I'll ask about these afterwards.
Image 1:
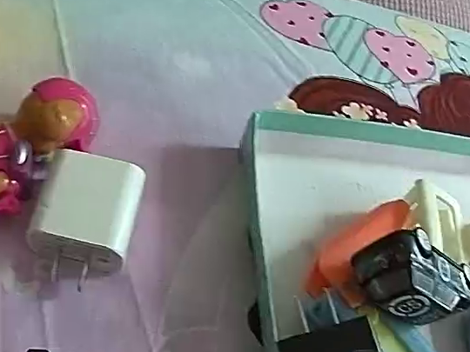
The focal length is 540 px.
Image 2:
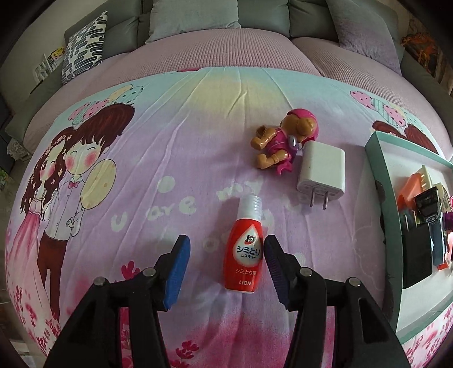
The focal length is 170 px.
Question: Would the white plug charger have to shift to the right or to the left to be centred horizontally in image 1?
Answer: right

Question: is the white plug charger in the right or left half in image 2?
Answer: right

